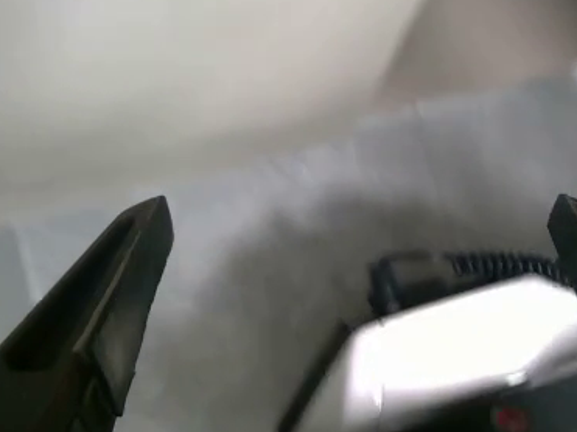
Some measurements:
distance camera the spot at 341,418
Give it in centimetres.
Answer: Roughly 43.0 centimetres from the viewpoint.
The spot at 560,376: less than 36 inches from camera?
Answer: yes
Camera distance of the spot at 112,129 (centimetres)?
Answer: It's about 33.4 centimetres away.
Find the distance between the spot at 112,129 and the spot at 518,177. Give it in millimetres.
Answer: About 575 millimetres apart.
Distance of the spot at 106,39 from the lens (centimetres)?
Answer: About 22.7 centimetres.
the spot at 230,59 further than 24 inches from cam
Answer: no
